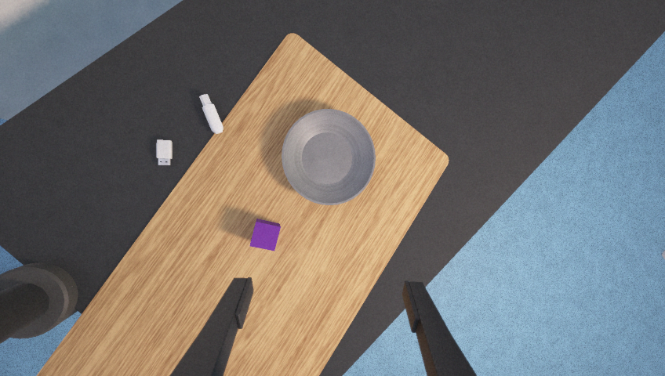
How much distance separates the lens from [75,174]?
1.243ft

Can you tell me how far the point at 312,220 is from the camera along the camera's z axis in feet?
1.488

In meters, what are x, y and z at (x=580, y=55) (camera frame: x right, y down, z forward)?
(0.506, -0.271, 0.578)

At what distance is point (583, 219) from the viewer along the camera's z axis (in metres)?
1.378

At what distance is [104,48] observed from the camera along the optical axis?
0.631 m

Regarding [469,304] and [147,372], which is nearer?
[147,372]

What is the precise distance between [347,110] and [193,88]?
23.2 centimetres

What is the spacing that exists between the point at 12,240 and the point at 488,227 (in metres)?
1.415

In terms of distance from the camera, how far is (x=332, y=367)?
18.42 inches

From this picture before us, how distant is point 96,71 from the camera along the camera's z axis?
1.253 feet

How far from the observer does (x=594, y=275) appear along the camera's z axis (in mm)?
1403

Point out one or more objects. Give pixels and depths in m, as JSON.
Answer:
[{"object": "cube", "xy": [265, 234], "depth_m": 0.402}, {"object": "plate", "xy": [328, 157], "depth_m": 0.454}, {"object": "plug", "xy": [211, 114], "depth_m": 0.403}]

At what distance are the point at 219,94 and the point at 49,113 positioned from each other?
0.213 metres

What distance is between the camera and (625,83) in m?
1.425

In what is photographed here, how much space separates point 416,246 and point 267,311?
27.1 centimetres

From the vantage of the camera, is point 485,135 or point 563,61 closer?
point 485,135

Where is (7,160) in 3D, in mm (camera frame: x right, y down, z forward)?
(-414, -34, 361)

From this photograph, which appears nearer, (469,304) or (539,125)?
(539,125)
